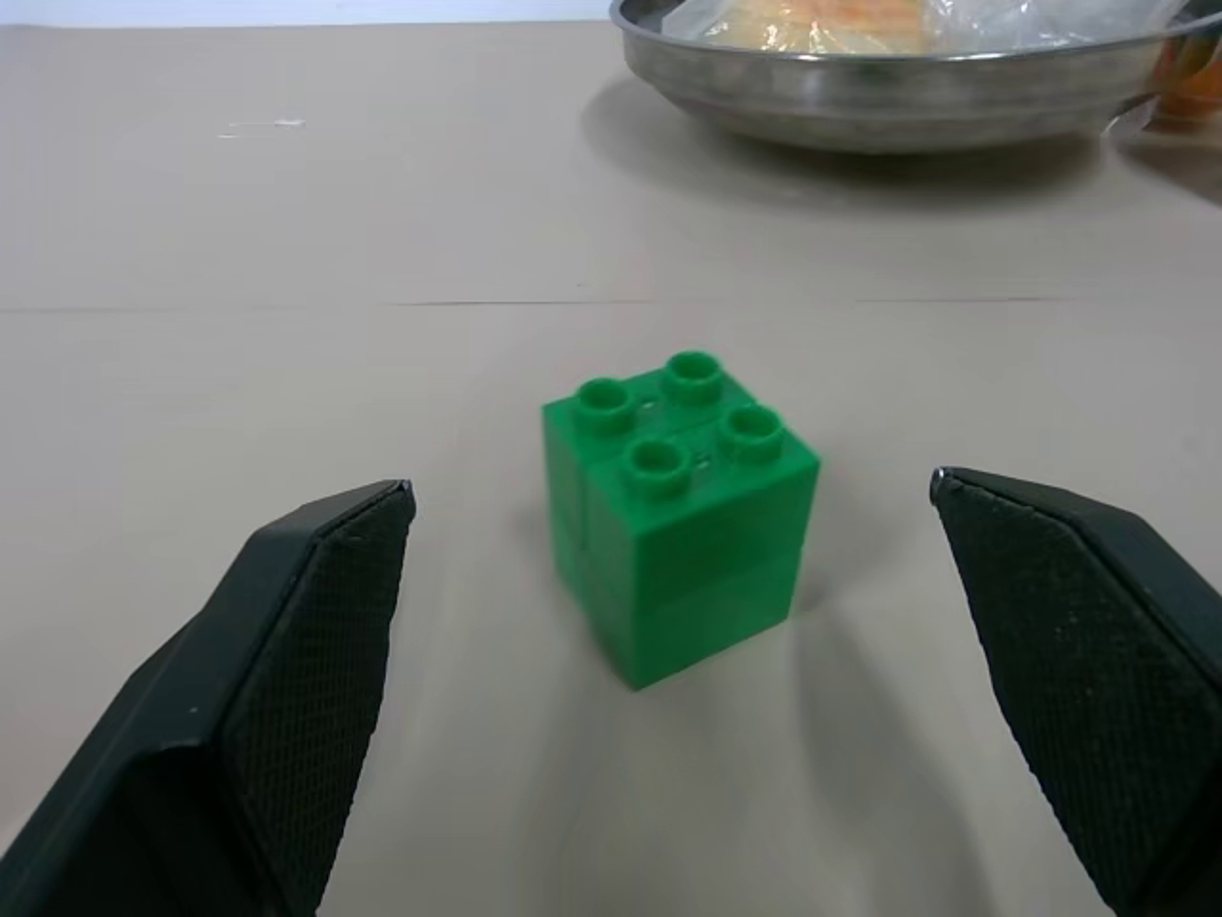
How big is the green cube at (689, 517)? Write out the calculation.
Physical size ≈ 5.0 cm
Edges: (622, 379), (748, 637)
Size in pixels = √((748 - 622)² + (637 - 379)²) = 287 px
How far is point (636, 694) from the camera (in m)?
0.128
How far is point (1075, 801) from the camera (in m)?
0.071
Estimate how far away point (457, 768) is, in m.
0.115
